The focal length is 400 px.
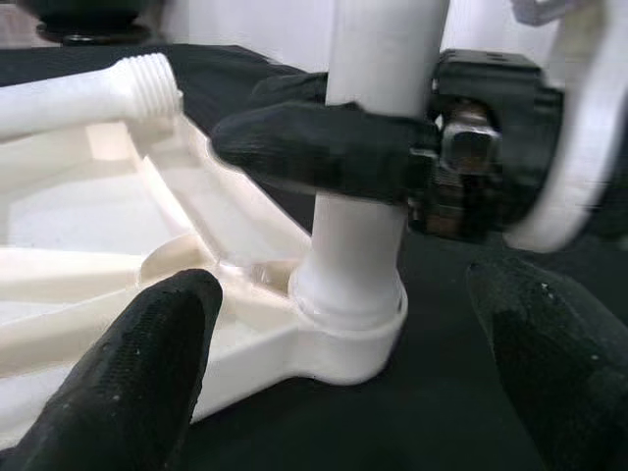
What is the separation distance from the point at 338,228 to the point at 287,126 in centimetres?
5.5

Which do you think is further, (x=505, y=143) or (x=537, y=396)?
(x=505, y=143)

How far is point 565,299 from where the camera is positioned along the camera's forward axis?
7.0 centimetres

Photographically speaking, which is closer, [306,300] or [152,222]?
[306,300]

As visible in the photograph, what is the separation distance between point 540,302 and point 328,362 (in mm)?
107

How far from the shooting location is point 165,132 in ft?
1.027

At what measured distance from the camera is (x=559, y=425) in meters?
0.065

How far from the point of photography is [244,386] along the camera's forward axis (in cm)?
15.4

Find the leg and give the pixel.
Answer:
[378,59]

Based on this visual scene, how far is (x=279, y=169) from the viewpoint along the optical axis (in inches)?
4.05

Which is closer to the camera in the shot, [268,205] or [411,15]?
[411,15]

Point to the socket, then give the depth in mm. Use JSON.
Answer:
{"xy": [342, 334], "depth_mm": 161}

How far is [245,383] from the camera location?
0.507 ft

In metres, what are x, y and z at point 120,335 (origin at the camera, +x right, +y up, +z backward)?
(-0.033, -0.016, -0.066)

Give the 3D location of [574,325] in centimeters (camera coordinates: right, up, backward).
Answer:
(4.3, -1.4, -6.6)

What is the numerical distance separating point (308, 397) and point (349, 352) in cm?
2.4

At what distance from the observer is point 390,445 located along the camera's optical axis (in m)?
0.145

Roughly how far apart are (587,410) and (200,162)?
27.9 centimetres

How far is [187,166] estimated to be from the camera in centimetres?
28.9
